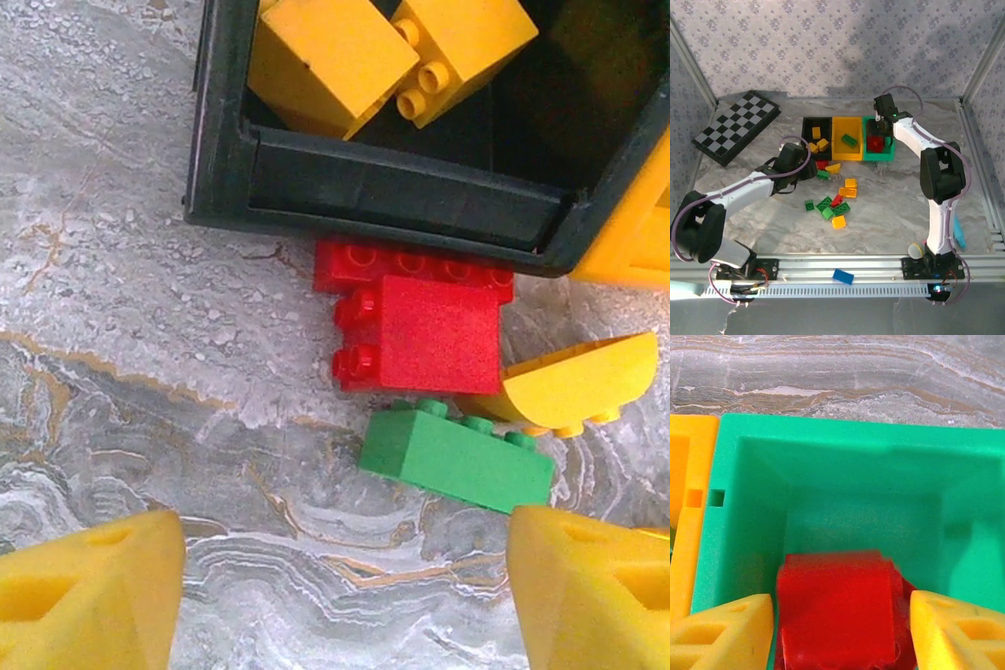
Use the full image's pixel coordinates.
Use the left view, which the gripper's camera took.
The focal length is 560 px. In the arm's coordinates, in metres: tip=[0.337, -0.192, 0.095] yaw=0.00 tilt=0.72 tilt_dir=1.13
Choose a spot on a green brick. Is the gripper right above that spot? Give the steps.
Green brick: pixel (456, 457)
Going straight down, the gripper lands at: (249, 496)
Offset right in the picture: about 0.051 m
Offset up in the picture: about 0.011 m
Picture right, in the arm's axes = (cos(yaw), sin(yaw)) = (cos(0.00), sin(0.00)) = (1.000, 0.000)
Picture up, in the arm's axes = (-sin(yaw), cos(yaw)) = (0.000, 1.000)
Move = offset right * picture right + offset up * picture up = 0.051 * (1.000, 0.000) + 0.011 * (0.000, 1.000) = (0.051, 0.011) m
Target = tip + move = (0.337, -0.192) + (0.051, 0.011) = (0.388, -0.181) m
Length of the move = sqrt(0.051^2 + 0.011^2) = 0.052 m
Lined up (within 0.02 m)? 0.052 >= 0.02, so no
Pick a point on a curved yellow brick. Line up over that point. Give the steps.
Curved yellow brick: pixel (577, 386)
Going straight down, the gripper lands at: (249, 496)
Offset right in the picture: about 0.094 m
Offset up in the picture: about 0.032 m
Picture right, in the arm's axes = (cos(yaw), sin(yaw)) = (cos(0.00), sin(0.00)) = (1.000, 0.000)
Picture up, in the arm's axes = (-sin(yaw), cos(yaw)) = (0.000, 1.000)
Move = offset right * picture right + offset up * picture up = 0.094 * (1.000, 0.000) + 0.032 * (0.000, 1.000) = (0.094, 0.032) m
Target = tip + move = (0.337, -0.192) + (0.094, 0.032) = (0.431, -0.160) m
Length of the move = sqrt(0.094^2 + 0.032^2) = 0.099 m
Lined up to begin with (within 0.02 m)? 0.099 >= 0.02, so no
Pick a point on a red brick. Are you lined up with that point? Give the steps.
Red brick: pixel (420, 337)
Going straight down, the gripper lands at: (249, 496)
Offset right in the picture: about 0.040 m
Offset up in the picture: about 0.045 m
Picture right, in the arm's axes = (cos(yaw), sin(yaw)) = (cos(0.00), sin(0.00)) = (1.000, 0.000)
Picture up, in the arm's axes = (-sin(yaw), cos(yaw)) = (0.000, 1.000)
Move = offset right * picture right + offset up * picture up = 0.040 * (1.000, 0.000) + 0.045 * (0.000, 1.000) = (0.040, 0.045) m
Target = tip + move = (0.337, -0.192) + (0.040, 0.045) = (0.377, -0.147) m
Length of the move = sqrt(0.040^2 + 0.045^2) = 0.060 m
Lined up (within 0.02 m)? 0.060 >= 0.02, so no
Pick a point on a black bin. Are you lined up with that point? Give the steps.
Black bin: pixel (371, 188)
Going straight down, the gripper lands at: (249, 496)
Offset right in the picture: about 0.022 m
Offset up in the picture: about 0.083 m
Picture right, in the arm's axes = (cos(yaw), sin(yaw)) = (cos(0.00), sin(0.00)) = (1.000, 0.000)
Picture up, in the arm's axes = (-sin(yaw), cos(yaw)) = (0.000, 1.000)
Move = offset right * picture right + offset up * picture up = 0.022 * (1.000, 0.000) + 0.083 * (0.000, 1.000) = (0.022, 0.083) m
Target = tip + move = (0.337, -0.192) + (0.022, 0.083) = (0.359, -0.109) m
Length of the move = sqrt(0.022^2 + 0.083^2) = 0.086 m
Lined up (within 0.02 m)? 0.086 >= 0.02, so no
